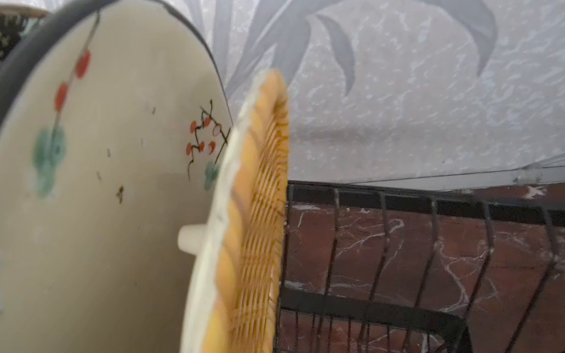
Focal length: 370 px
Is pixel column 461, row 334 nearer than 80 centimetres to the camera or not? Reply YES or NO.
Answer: YES
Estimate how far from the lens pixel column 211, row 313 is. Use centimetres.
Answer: That's 7.0 centimetres.
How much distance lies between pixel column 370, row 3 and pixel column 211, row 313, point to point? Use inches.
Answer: Around 14.1 inches, point to point.
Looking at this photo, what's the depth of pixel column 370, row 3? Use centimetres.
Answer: 37.7 centimetres or so.
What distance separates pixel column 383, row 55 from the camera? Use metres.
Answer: Close to 0.420 metres.
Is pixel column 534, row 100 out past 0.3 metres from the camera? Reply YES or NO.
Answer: YES
